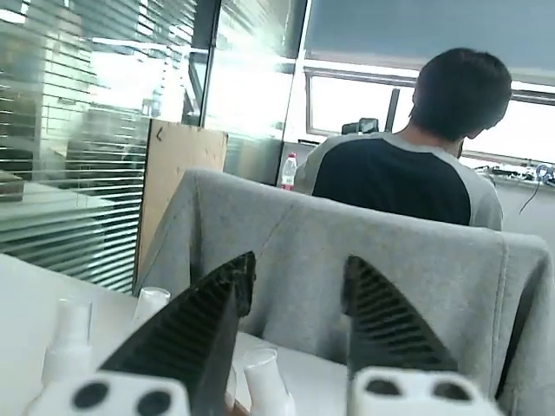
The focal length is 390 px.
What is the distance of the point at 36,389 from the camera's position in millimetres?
360

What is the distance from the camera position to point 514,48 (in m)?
2.195

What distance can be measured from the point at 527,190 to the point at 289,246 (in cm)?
212.1

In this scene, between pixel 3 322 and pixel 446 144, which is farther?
pixel 446 144

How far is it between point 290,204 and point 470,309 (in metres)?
0.259

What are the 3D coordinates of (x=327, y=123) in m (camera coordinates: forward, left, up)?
(2.599, -0.277, 0.565)

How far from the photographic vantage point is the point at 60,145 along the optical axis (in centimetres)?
109.1

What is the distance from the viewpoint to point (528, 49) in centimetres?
217.7

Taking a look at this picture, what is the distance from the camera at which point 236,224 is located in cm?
53.6

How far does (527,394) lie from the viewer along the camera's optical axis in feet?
1.569

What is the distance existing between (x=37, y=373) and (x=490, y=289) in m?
0.506

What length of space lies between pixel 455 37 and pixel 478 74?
1.887m

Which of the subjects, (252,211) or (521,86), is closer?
(252,211)

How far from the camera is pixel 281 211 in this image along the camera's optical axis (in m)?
0.519

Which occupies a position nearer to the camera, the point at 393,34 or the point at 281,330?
the point at 281,330

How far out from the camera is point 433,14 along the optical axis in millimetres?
2296

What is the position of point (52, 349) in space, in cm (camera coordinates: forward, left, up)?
(20.8, 12.4, -7.5)

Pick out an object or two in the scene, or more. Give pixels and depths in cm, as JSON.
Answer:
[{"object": "grey cloth", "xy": [295, 251], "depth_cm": 52.0}]
